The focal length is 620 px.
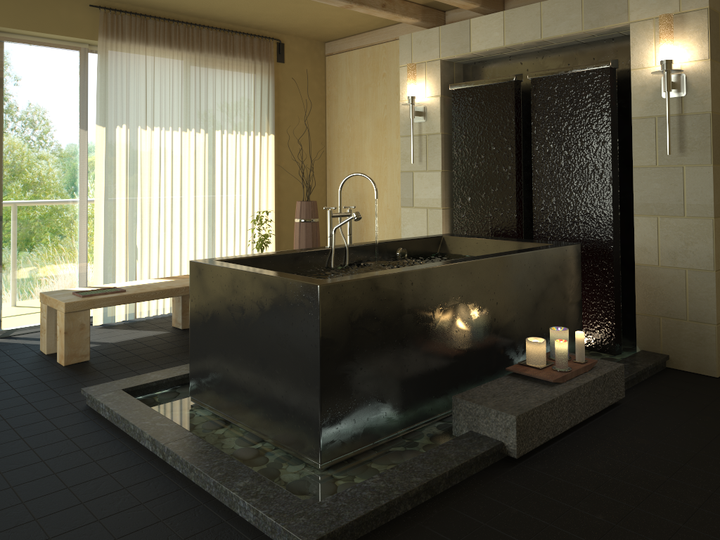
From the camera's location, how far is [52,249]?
4935 mm

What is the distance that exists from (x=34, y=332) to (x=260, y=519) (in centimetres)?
353

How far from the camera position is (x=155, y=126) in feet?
17.0

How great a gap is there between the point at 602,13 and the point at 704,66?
737mm

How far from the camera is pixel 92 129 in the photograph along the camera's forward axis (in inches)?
200

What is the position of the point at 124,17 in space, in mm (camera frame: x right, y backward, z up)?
(-1866, -4932, 1924)

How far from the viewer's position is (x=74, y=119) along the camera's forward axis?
16.2 feet

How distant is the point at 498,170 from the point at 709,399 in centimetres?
208

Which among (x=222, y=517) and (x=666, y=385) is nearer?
(x=222, y=517)

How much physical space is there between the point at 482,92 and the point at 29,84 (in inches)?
134

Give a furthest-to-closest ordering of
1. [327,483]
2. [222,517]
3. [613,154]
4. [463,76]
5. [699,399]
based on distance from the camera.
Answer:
[463,76] → [613,154] → [699,399] → [327,483] → [222,517]

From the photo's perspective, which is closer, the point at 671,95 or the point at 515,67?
the point at 671,95

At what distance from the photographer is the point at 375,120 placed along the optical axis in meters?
5.94

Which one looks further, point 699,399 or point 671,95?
point 671,95

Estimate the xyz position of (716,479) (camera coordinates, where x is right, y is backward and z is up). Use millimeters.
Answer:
(1420, -2481, -870)

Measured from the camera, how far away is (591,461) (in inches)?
104

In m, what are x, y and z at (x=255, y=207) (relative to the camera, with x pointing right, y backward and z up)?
(-0.99, -5.93, 0.51)

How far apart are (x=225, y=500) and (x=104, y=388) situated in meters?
1.34

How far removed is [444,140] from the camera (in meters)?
4.99

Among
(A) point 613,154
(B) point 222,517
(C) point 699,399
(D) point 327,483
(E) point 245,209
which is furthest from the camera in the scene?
(E) point 245,209

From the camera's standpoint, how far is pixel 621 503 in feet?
7.60

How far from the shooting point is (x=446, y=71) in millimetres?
4961

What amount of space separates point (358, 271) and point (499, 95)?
189 centimetres
